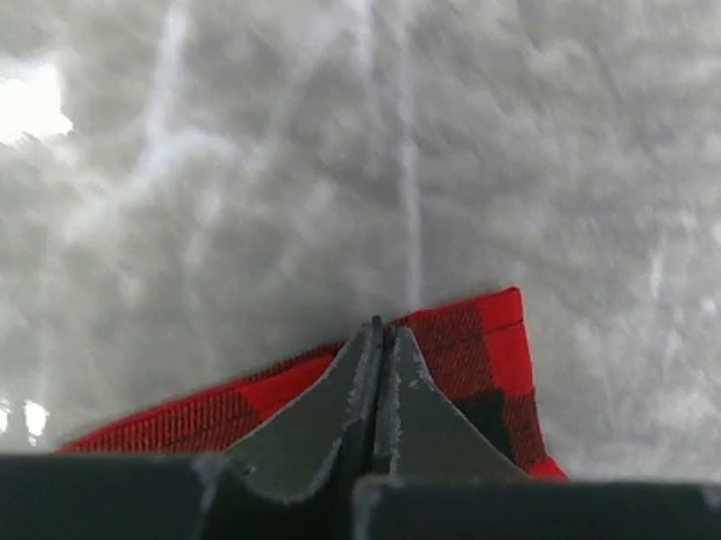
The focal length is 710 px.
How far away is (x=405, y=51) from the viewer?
0.471 ft

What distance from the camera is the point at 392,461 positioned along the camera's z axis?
7.9 cm

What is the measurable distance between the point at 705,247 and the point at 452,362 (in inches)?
2.92

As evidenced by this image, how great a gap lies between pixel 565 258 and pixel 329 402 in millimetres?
85

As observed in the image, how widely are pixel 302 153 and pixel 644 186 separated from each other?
83 mm

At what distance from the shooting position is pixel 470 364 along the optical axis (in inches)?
6.26

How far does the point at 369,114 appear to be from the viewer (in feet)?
0.47

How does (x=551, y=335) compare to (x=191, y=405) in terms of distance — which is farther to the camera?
(x=551, y=335)

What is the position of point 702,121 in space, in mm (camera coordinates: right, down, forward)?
(84, -36, 166)

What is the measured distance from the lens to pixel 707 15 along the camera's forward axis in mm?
160

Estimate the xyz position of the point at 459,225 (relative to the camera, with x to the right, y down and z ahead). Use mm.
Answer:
(22, -10, 154)

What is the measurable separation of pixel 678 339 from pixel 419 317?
2.87 inches

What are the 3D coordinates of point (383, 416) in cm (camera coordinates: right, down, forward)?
(0.3, 2.0, 9.7)

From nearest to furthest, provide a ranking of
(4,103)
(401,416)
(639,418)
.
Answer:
(401,416)
(4,103)
(639,418)

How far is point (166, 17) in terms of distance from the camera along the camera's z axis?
0.430 ft

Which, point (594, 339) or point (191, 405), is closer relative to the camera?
point (191, 405)

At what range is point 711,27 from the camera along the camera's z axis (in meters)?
0.16

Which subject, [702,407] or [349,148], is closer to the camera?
[349,148]

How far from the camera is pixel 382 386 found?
110 millimetres

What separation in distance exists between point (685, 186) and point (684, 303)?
0.099 ft

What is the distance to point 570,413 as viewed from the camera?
17.2 centimetres

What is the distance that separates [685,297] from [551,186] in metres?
0.05

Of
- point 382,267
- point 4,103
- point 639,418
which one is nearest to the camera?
point 4,103
